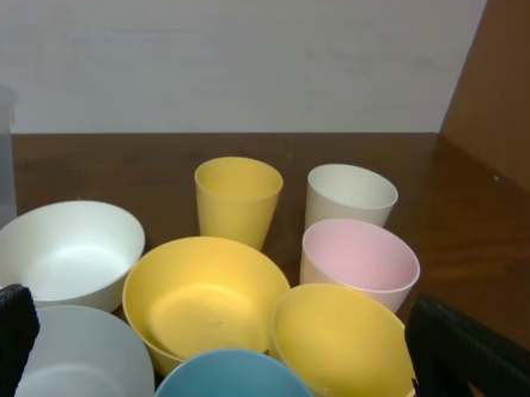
For someone standing across from the camera and looking straight back at it, is the light blue cup at <227, 372> to the right or left of the pink cup at <358, 257>?
Right

Which edge of the image, left or right, should be trimmed inward to remove the pink cup at <358, 257> while keeping the light blue cup at <227, 372>?
Right

If the pink cup at <358, 257> and the light blue cup at <227, 372> were towed in a line straight toward the camera, would the light blue cup at <227, 372> be in front?
Yes

